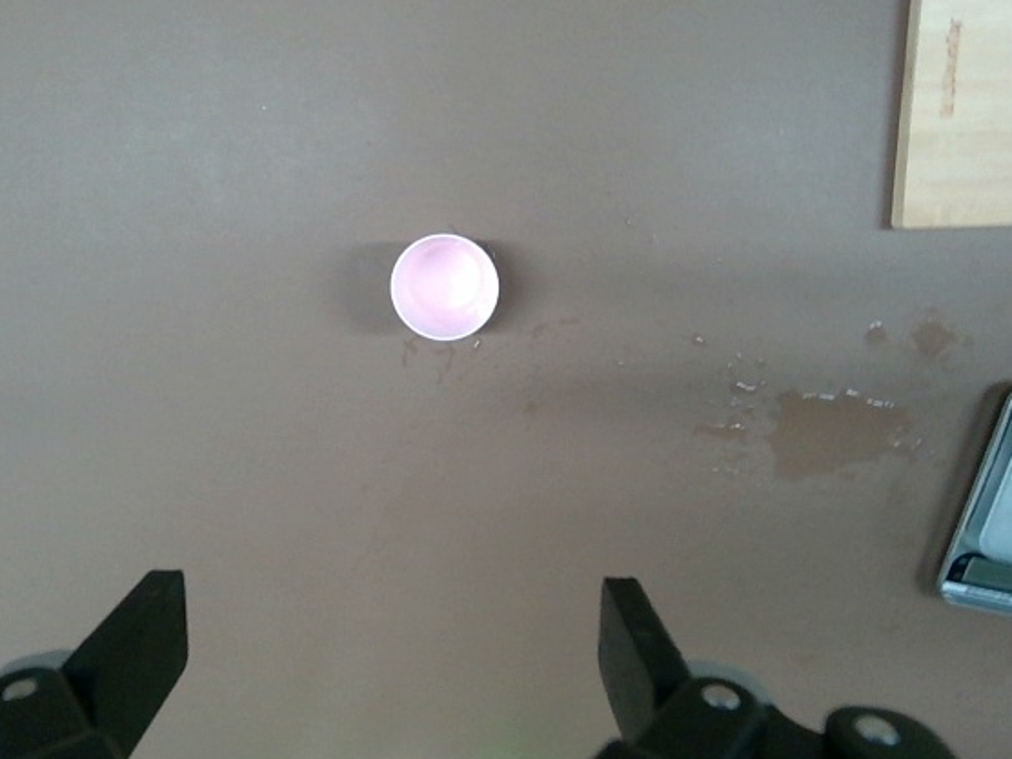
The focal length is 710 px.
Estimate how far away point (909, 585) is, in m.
0.63
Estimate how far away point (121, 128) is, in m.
0.57
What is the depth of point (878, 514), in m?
0.62
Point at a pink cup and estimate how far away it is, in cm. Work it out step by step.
Location: (443, 286)
Endpoints: (393, 270), (495, 304)
Span in the image = √((495 - 393)² + (304 - 270)²) = 108 px
Real span ≈ 8.4 cm
Depth = focal length × real span / span in the image = 710 × 8.4 / 108 = 55.2 cm
